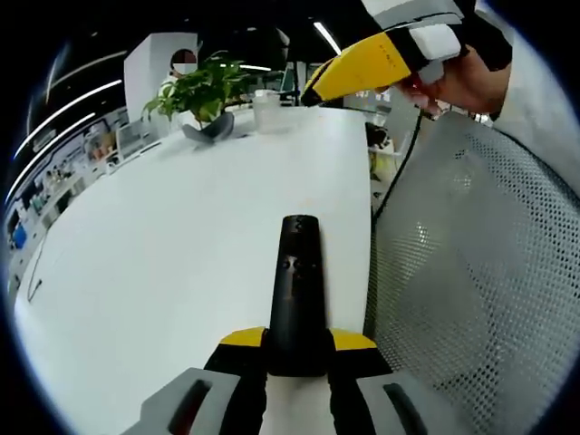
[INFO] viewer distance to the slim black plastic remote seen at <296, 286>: 5 inches
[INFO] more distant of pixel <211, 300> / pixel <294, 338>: Pixel <211, 300>
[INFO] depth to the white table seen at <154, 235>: 8 inches
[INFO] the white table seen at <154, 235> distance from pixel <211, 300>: 6 inches
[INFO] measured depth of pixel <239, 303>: 6 inches
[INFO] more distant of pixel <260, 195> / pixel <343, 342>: Pixel <260, 195>
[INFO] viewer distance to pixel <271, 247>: 7 inches
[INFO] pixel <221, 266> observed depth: 7 inches
